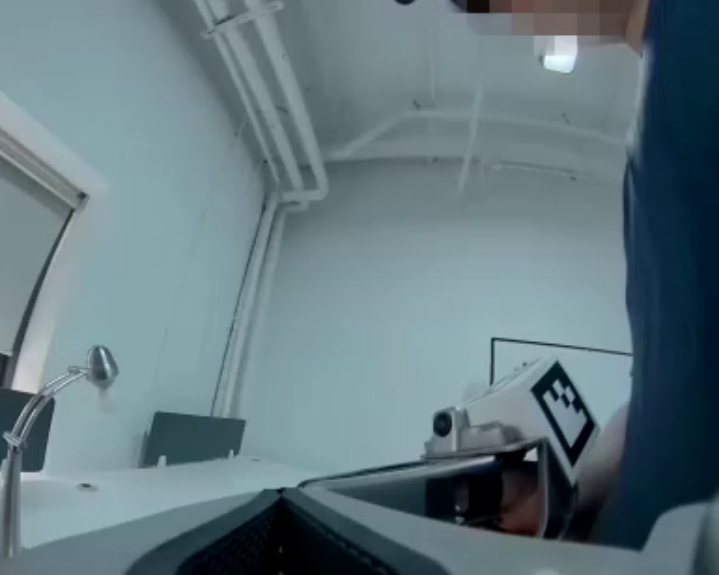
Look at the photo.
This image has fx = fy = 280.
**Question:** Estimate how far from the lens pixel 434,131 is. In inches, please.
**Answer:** 94.9 in.

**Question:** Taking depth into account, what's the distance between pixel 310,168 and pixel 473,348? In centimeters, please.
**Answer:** 179.8 cm

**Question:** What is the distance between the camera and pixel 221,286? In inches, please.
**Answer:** Roughly 61.4 in from the viewpoint.

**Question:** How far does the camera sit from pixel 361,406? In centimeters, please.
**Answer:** 166.4 cm or so.

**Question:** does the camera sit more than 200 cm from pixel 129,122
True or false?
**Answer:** False.

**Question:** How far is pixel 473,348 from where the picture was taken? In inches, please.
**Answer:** It's about 72.2 in away.

